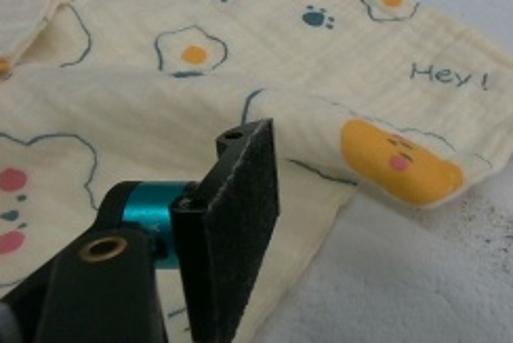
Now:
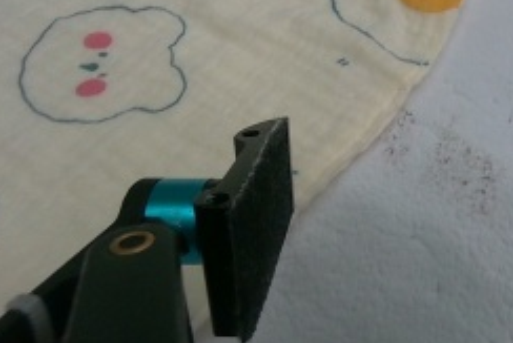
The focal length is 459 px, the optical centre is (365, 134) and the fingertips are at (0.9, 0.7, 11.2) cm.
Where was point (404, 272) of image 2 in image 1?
[427, 326]
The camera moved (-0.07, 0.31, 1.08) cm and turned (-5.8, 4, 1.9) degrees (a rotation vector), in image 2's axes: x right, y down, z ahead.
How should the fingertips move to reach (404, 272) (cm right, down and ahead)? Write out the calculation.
Same point in image 1: (427, 326)
Lens distortion: small
Without the rotation = (427, 326) rotated by (5.8, -4, -1.9) degrees = (398, 271)
Disparity in x = 398 − 404 = -6 px, too small to triangulate
Estimated depth ≈ 12.1 cm
Right of the camera = (x − centre x) × depth / focal length = (404 − 365) × 12.1 / 459 = 1.0 cm
Down from the camera = (y − centre y) × depth / focal length = (272 − 134) × 12.1 / 459 = 3.6 cm
Offset = (right, down, depth) − fingertips = (1.0, 3.6, 12.1) − (0.9, 0.7, 11.2) = (0.1, 2.9, 0.9) cm
Between the fingers? no
